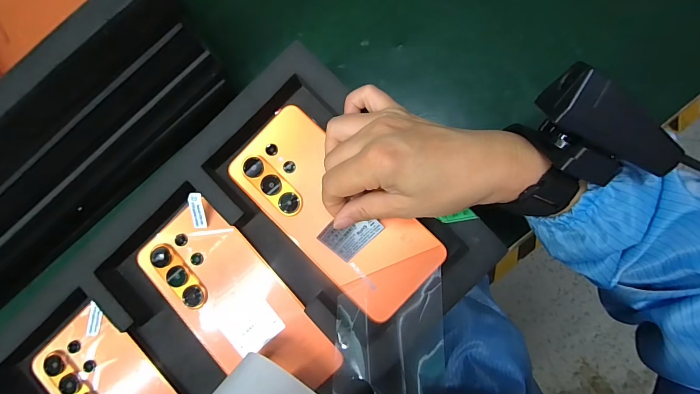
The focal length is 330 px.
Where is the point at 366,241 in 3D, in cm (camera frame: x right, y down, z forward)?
(1.2, 3.4, 24.8)

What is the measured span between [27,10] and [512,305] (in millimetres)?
1116

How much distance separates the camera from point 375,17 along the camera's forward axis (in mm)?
317

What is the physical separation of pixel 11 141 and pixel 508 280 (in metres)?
1.064

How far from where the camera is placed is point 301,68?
251 millimetres

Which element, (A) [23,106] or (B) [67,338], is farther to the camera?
(B) [67,338]

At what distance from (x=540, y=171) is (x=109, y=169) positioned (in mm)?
324

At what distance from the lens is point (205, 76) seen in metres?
0.271

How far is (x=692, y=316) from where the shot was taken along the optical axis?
0.630 ft

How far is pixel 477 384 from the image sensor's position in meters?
0.347

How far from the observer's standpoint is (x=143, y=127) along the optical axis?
0.886 ft

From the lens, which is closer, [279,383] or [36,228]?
[279,383]

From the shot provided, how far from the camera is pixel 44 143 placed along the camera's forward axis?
22.3cm

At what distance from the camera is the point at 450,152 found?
194 millimetres

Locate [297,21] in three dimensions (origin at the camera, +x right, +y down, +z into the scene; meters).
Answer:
(-0.051, -0.172, 0.324)

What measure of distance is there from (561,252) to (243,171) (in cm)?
23.5

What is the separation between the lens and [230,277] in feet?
0.844

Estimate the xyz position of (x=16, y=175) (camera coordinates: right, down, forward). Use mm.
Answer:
(-228, -15, 227)

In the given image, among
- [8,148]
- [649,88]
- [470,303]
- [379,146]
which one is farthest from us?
[470,303]

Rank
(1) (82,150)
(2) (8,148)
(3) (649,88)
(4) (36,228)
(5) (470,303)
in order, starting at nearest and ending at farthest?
(2) (8,148) → (1) (82,150) → (4) (36,228) → (3) (649,88) → (5) (470,303)

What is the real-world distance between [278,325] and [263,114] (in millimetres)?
169

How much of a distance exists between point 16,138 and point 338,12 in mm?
270

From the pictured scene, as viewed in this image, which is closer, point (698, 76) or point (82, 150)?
point (82, 150)
